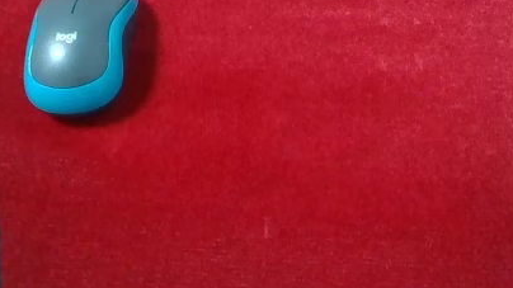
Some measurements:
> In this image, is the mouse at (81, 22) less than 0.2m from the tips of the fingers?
no
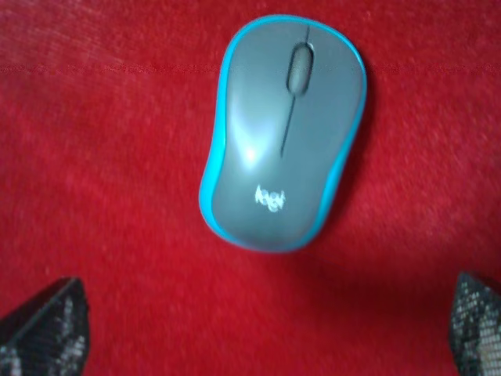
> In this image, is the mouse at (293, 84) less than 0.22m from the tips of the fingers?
yes
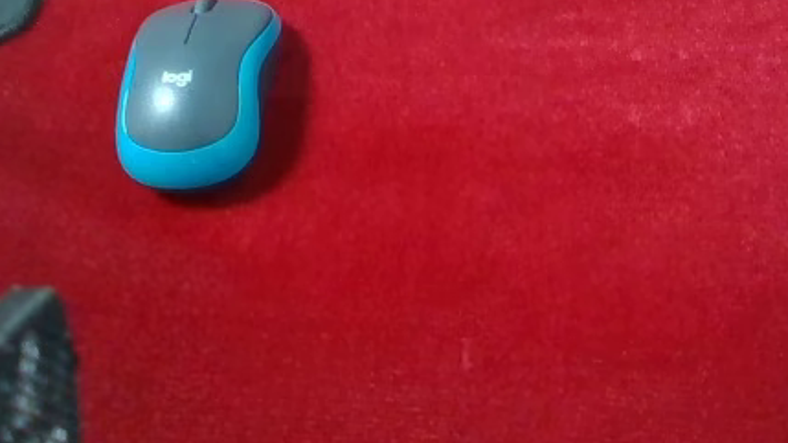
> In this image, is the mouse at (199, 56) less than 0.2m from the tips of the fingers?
no
